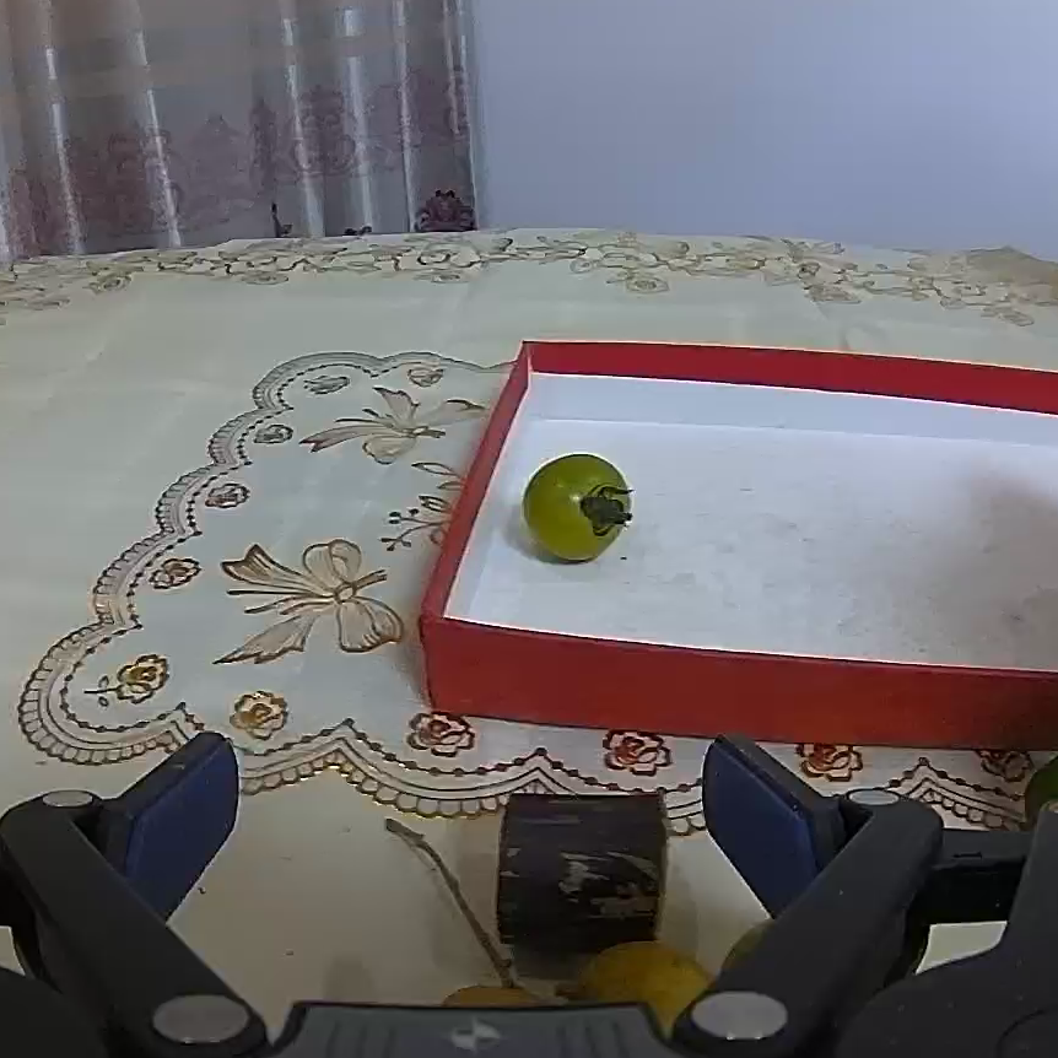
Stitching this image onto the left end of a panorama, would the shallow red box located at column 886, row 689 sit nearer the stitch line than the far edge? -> yes
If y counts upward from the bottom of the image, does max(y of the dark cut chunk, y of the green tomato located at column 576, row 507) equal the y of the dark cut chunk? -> no
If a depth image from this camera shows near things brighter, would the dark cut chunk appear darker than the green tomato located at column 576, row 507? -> no
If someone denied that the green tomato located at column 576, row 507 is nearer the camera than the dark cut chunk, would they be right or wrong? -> right
